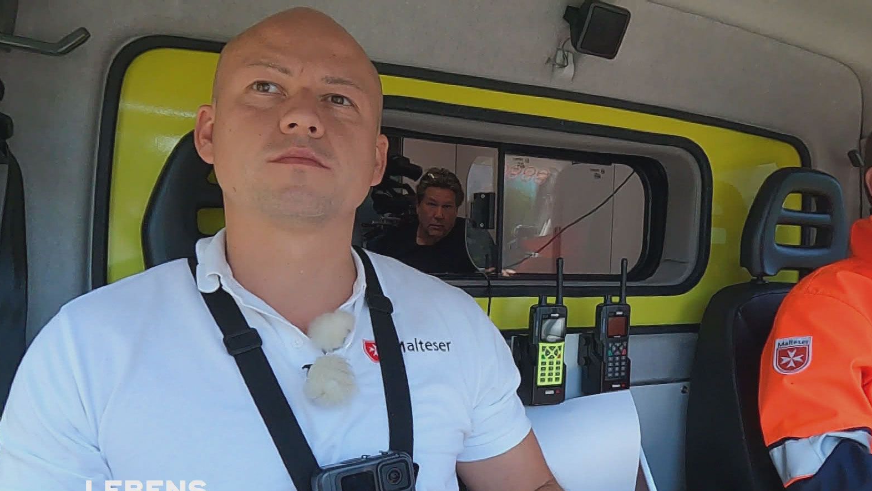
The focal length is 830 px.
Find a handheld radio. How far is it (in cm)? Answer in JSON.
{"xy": [544, 349], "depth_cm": 107.4}
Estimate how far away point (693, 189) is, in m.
1.32
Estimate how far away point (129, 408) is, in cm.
64.7
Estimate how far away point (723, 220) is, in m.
1.35
